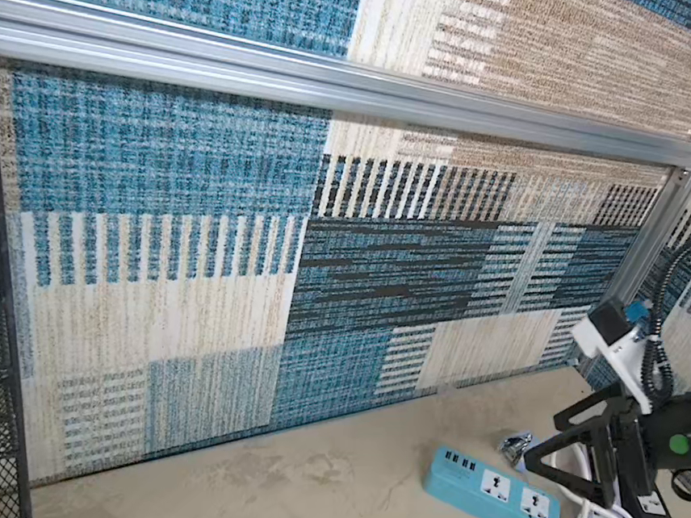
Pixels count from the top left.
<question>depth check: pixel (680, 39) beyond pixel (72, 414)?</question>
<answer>yes</answer>
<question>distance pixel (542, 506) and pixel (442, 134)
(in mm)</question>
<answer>397 millimeters</answer>
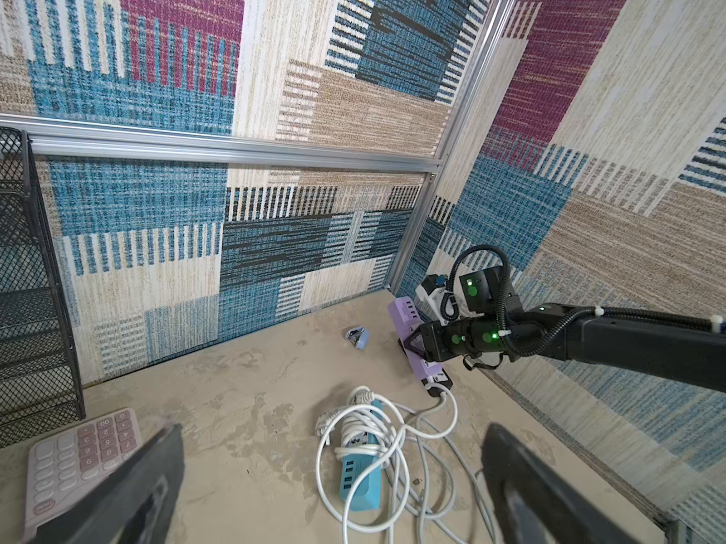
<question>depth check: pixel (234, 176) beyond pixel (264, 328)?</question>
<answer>no</answer>
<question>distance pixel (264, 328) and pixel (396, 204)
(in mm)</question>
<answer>442 millimeters</answer>
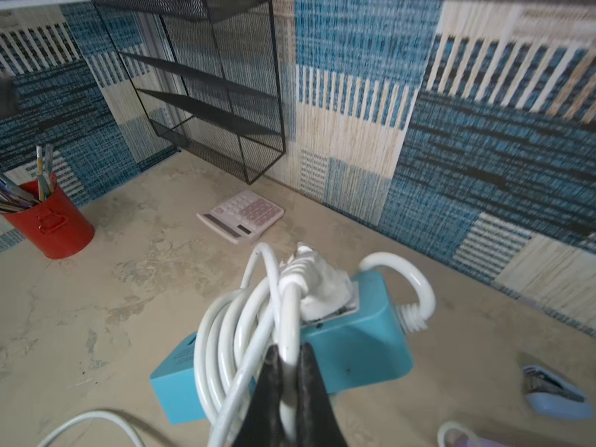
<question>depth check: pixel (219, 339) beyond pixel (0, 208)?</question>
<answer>no</answer>
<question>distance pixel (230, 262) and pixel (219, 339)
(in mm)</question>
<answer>351 millimeters</answer>
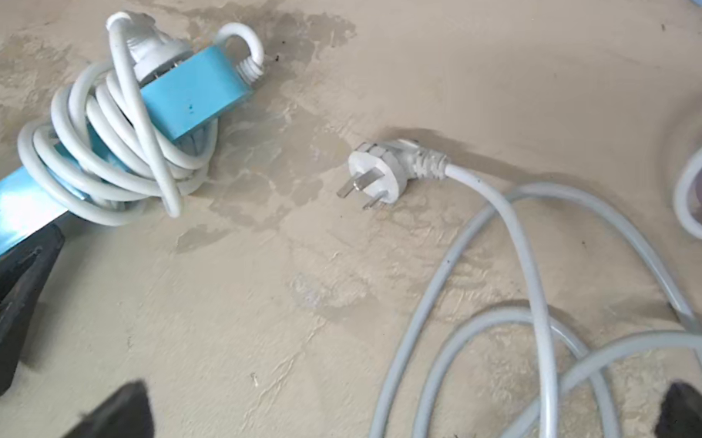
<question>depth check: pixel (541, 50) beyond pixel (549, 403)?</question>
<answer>yes</answer>
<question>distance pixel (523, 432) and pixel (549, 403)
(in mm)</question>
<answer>17 millimeters</answer>
